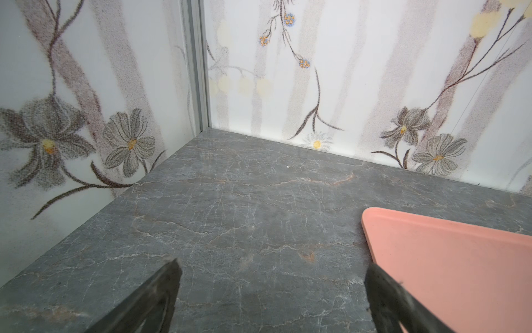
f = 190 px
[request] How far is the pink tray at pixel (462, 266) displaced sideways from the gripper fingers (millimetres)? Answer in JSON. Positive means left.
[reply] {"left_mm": -243}
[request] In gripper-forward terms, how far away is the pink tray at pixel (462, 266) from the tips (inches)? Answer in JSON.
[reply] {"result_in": 3.6}
